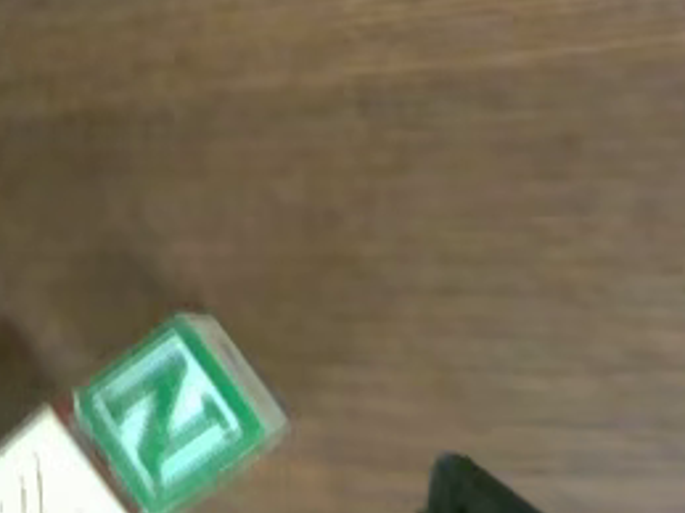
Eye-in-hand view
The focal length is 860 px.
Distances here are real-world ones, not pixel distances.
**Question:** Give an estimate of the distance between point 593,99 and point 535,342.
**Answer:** 5.7 centimeters

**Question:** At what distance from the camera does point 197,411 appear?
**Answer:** 17.3 centimeters

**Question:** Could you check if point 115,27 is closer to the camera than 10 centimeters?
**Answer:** No

